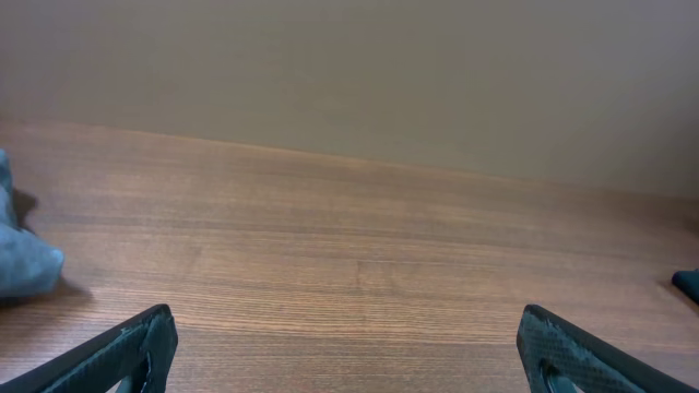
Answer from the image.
[request] Must the end effector translate rightward to align with the cloth at (30, 260)?
A: Yes B: No
[reply] B
[request] What forward distance along the approach axis separates the fingertips from the cloth at (30, 260)?
A: 5.1in B: 7.7in
[reply] A
